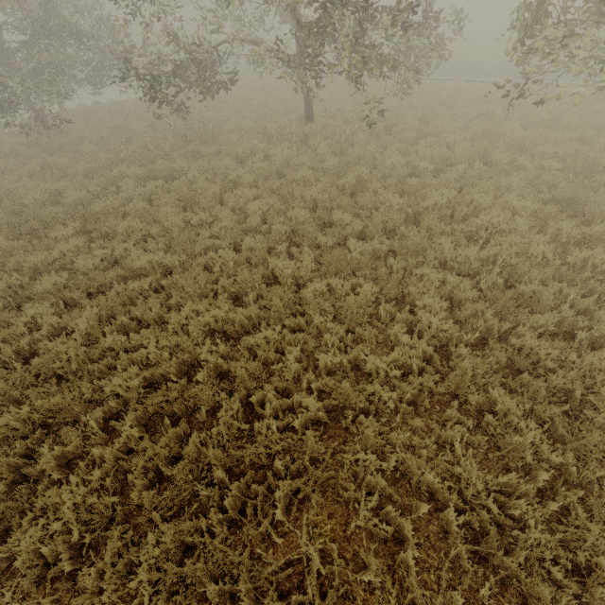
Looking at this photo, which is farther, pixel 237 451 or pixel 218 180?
pixel 218 180

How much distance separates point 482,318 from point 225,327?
4273 mm

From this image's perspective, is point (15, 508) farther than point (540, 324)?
No

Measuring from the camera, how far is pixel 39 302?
632 cm

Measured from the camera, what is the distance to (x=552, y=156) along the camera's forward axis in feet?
29.5

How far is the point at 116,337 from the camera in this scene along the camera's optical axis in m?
5.35

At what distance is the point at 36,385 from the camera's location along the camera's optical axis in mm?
5172

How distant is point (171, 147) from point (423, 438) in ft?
49.6

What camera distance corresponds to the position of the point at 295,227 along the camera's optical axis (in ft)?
25.2

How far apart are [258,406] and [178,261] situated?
13.5ft

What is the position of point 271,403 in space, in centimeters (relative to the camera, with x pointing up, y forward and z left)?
(-145, 436, 44)

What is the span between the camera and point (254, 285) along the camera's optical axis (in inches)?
246

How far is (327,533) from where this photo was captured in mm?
3352

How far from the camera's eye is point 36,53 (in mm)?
13305

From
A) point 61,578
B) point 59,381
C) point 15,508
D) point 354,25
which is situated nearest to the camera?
point 61,578

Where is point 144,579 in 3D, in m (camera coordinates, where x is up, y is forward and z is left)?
(-2.59, 2.83, 1.48)

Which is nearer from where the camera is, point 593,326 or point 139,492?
point 139,492

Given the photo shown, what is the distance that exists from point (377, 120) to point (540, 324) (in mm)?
12339

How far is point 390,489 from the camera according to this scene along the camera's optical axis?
10.8ft

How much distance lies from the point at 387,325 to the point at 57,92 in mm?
17051

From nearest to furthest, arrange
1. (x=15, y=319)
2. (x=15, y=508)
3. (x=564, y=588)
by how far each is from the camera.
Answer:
(x=564, y=588) < (x=15, y=508) < (x=15, y=319)

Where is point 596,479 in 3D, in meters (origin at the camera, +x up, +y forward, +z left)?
(-2.04, 3.48, -3.39)

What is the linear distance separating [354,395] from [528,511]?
211 cm
